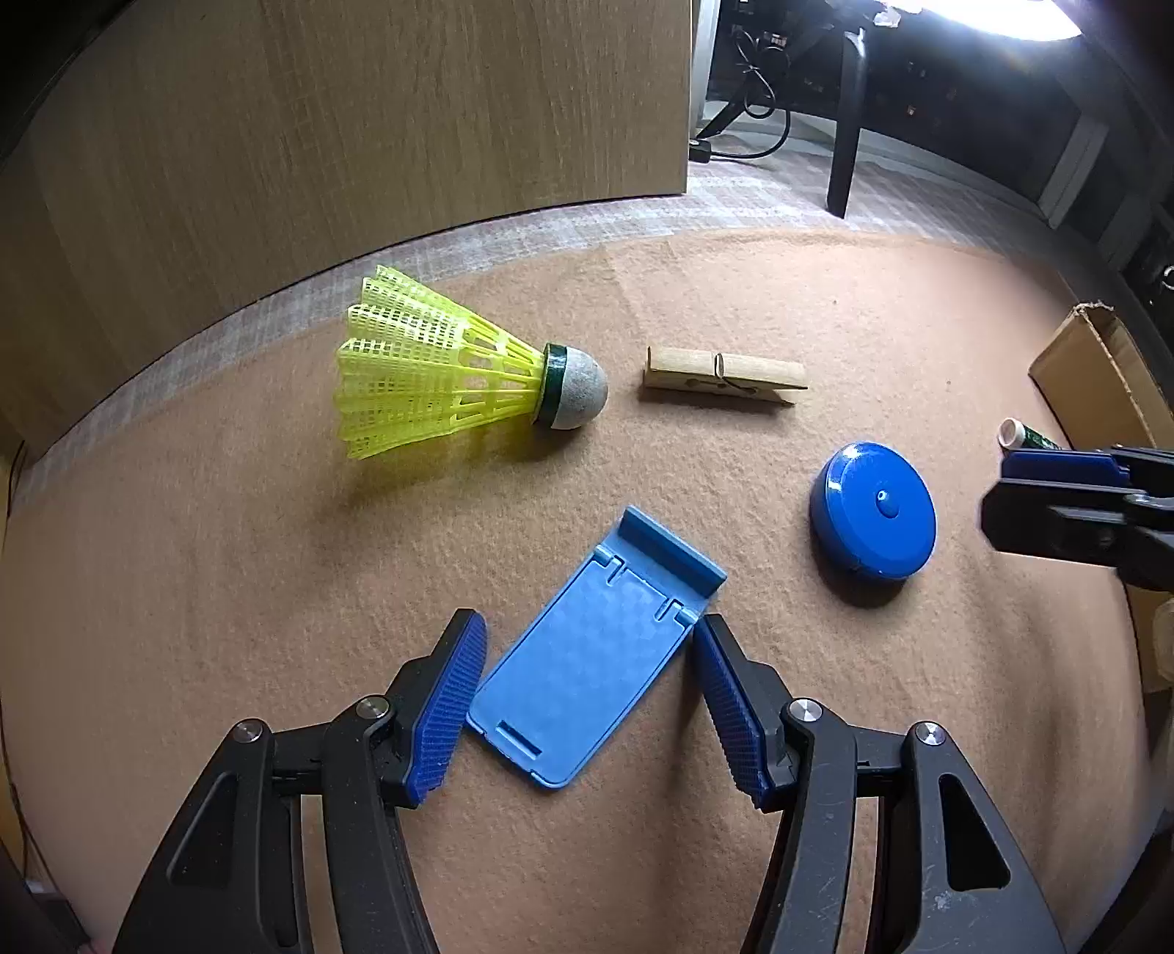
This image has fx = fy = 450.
open gripper how much for the light blue phone stand seen at <596, 663> (m)? A rough figure will do. Answer: 0.04 m
Measure how far the round blue tape measure seen at <873, 514> and the wooden clothespin seen at <724, 376> are from each other. (Unit: m) A rough figure will do. Answer: 0.07 m
Ranking the wooden panel seen at <352, 147> and the yellow shuttlecock seen at <446, 373> by distance from the camera, which comes out farther? Answer: The wooden panel
Using depth, how far is the light blue phone stand seen at <596, 663> from the wooden panel seen at <352, 147> (m)? A rough figure will do. Answer: 0.25 m
